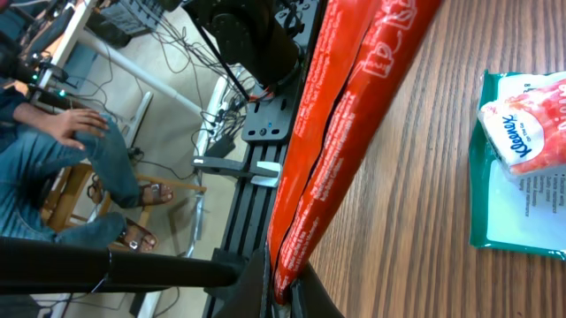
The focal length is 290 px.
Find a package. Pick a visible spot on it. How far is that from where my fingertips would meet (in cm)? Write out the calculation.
Where the fingertips would meet: pixel (279, 263), depth ≈ 9.5 cm
Package: pixel (517, 208), depth ≈ 19.7 cm
Forward = object depth - fingertip depth = 19.7 - 9.5 = 10.2 cm
Right of the fingertips ≈ 16.5 cm
Down from the fingertips ≈ 0.0 cm
Total distance = sqrt(forward^2 + right^2 + down^2) = sqrt(10.2^2 + 16.5^2 + 0.0^2) = 19.4 cm
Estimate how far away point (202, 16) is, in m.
0.24
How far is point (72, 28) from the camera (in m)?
1.21
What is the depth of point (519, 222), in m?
0.19
